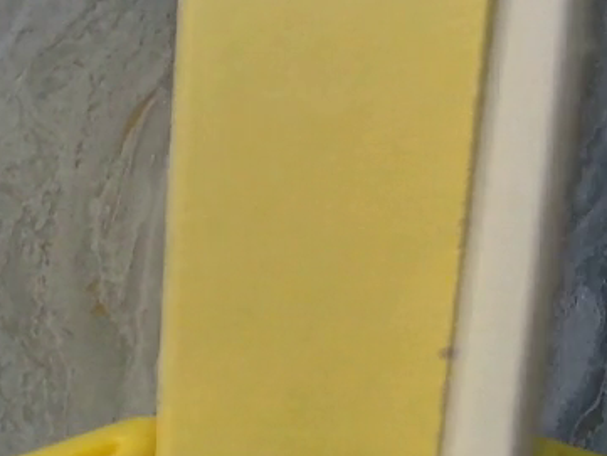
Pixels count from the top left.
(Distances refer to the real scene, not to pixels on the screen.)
### How much distance lies between the spot at (138,448) and the spot at (153,90), point to point? Roughly is fine.
About 6 in apart.

### Quick check: how far is the spot at (96,196) from the spot at (579,424)? Roughly is fine.
About 10 in.

### how far behind the spot at (157,451), depth-wise, is the spot at (96,196)? Roughly is fine.
Close to 5 in.

### If I'm looking through this camera, how far away is the spot at (63,376)? Roughly is fine.
It's about 8 in away.

### How far is the spot at (153,90) from where the picture was taken? Roughly is fine.
It's roughly 9 in from the lens.

### between the spot at (69,44) and the spot at (138,448) which is further from camera
The more distant is the spot at (69,44).

### Range to the spot at (579,424)? Roughly is fine.
It's 13 in away.

